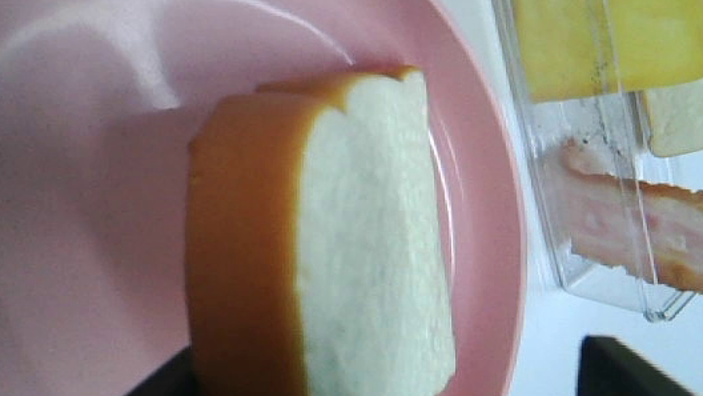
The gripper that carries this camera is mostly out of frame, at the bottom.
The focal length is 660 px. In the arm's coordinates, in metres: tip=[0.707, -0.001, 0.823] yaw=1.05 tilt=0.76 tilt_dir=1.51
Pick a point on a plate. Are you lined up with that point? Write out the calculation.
Plate: pixel (115, 30)
Going straight down, the gripper lands at: (189, 310)
Offset right in the image ≈ -0.020 m
Offset up in the image ≈ 0.074 m
Image right, in the arm's axes = (cos(yaw), sin(yaw)) = (cos(1.05), sin(1.05)) = (0.498, 0.867)
Image up, in the arm's axes = (-sin(yaw), cos(yaw)) = (-0.867, 0.498)
Move = offset right × image right + offset up × image up = -0.020 × (0.498, 0.867) + 0.074 × (-0.867, 0.498) = (-0.074, 0.020) m
Target = tip + move = (0.707, -0.001) + (-0.074, 0.020) = (0.633, 0.019) m
Distance to move = √((-0.074)² + 0.020²) = 0.077 m
Lined up (within 0.02 m)? 0.077 ≥ 0.02, so no
